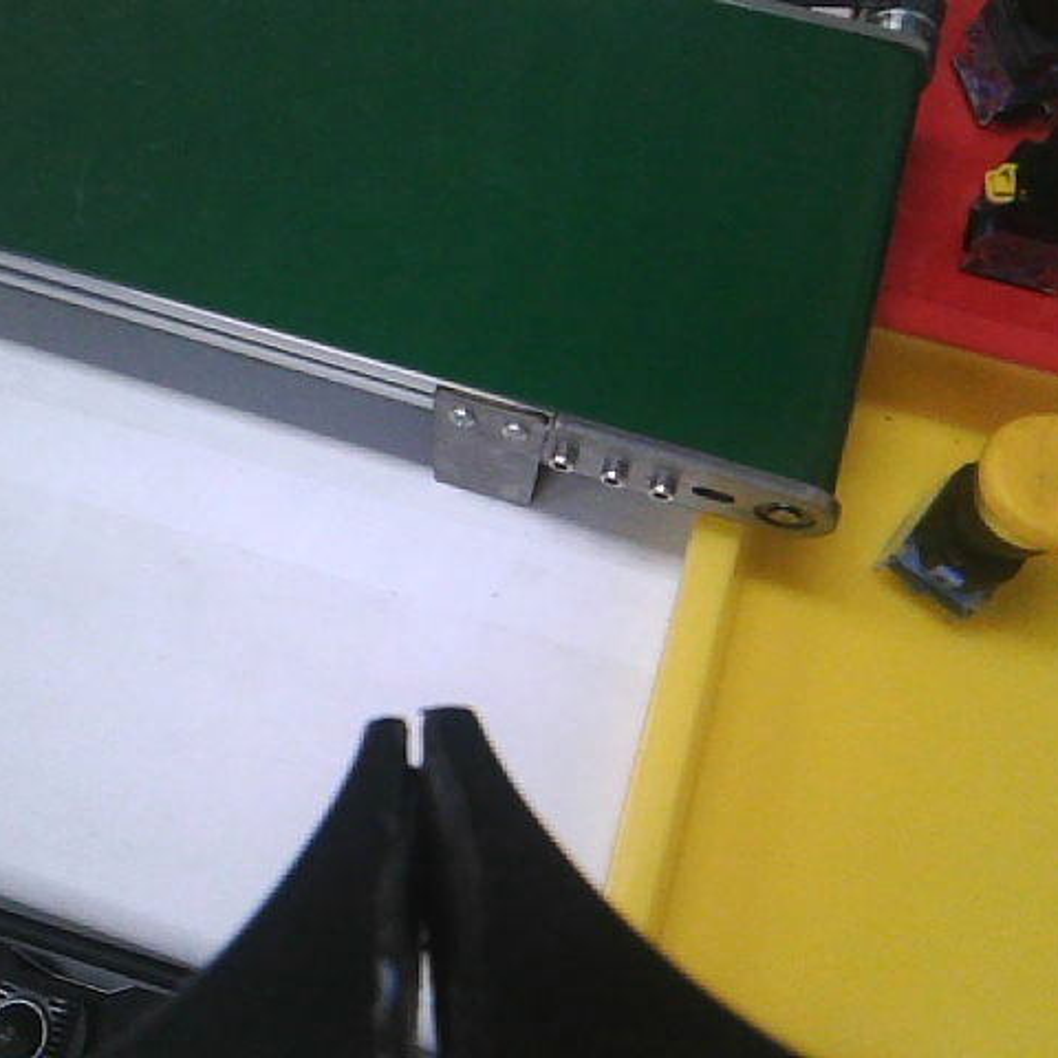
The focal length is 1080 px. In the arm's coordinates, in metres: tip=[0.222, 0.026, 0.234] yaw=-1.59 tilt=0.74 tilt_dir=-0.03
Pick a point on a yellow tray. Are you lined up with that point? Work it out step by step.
Yellow tray: at (871, 836)
Going straight down, the gripper lands at: (429, 890)
Offset right in the image ~ 0.131 m
Offset up in the image ~ 0.014 m
Image right, in the arm's axes = (cos(yaw), sin(yaw)) = (cos(-1.59), sin(-1.59)) = (-0.019, -1.000)
Image up, in the arm's axes = (-sin(yaw), cos(yaw)) = (1.000, -0.019)
Move = offset right * image right + offset up * image up = 0.131 * (-0.019, -1.000) + 0.014 * (1.000, -0.019) = (0.012, -0.131) m
Goal = tip + move = (0.222, 0.026) + (0.012, -0.131) = (0.234, -0.105) m
Length of the move = sqrt(0.012**2 + (-0.131)**2) = 0.132 m
Lined up (within 0.02 m)? 0.132 >= 0.02, so no
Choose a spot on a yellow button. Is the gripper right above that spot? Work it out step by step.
Yellow button: at (1048, 472)
Going straight down, the gripper lands at: (429, 890)
Offset right in the image ~ 0.161 m
Offset up in the image ~ 0.096 m
Image right, in the arm's axes = (cos(yaw), sin(yaw)) = (cos(-1.59), sin(-1.59)) = (-0.019, -1.000)
Image up, in the arm's axes = (-sin(yaw), cos(yaw)) = (1.000, -0.019)
Move = offset right * image right + offset up * image up = 0.161 * (-0.019, -1.000) + 0.096 * (1.000, -0.019) = (0.093, -0.163) m
Goal = tip + move = (0.222, 0.026) + (0.093, -0.163) = (0.315, -0.137) m
Length of the move = sqrt(0.093**2 + (-0.163)**2) = 0.188 m
Lined up (within 0.02 m)? 0.188 >= 0.02, so no
